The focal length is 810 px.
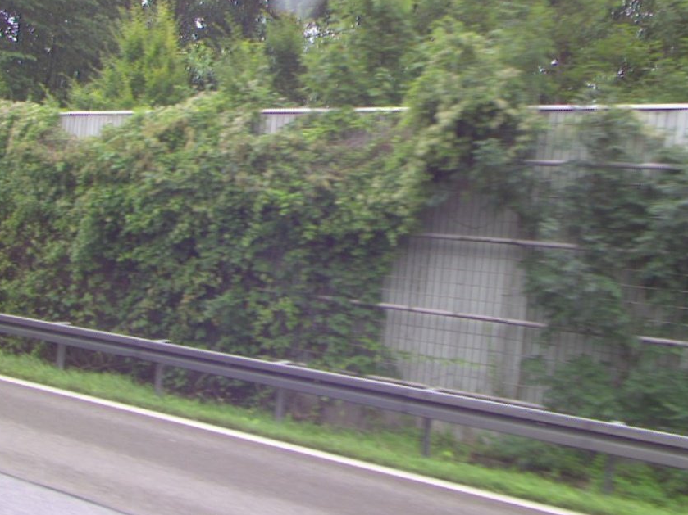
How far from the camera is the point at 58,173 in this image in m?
13.8

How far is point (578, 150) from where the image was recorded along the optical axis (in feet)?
32.8

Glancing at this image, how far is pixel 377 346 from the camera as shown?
37.8ft

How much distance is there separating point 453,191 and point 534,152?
1381 millimetres

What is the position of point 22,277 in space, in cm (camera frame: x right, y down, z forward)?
(-593, 36, 1450)

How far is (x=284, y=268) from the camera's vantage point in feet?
39.9

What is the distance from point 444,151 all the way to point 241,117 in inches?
162

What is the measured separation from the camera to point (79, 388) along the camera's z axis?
10826 mm

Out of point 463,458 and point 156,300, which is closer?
point 463,458

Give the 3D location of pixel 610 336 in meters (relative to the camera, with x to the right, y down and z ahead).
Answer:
(3.22, 0.93, 10.11)

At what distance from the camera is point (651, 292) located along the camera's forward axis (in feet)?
33.1

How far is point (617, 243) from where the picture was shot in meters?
10.1

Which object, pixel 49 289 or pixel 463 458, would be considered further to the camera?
pixel 49 289

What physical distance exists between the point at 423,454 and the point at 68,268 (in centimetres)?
734

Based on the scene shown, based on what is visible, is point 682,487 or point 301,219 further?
point 301,219

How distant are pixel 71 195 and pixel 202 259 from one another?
9.18 ft

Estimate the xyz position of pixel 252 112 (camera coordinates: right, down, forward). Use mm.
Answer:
(-1478, -2204, 12884)

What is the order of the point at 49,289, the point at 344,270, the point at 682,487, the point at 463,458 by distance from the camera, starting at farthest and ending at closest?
the point at 49,289 → the point at 344,270 → the point at 463,458 → the point at 682,487

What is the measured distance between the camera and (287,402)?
1250cm

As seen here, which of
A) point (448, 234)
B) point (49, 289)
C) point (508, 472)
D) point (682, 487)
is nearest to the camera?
point (508, 472)

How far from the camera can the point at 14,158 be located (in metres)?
14.7

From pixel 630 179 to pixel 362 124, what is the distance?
383cm

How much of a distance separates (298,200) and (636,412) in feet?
17.0
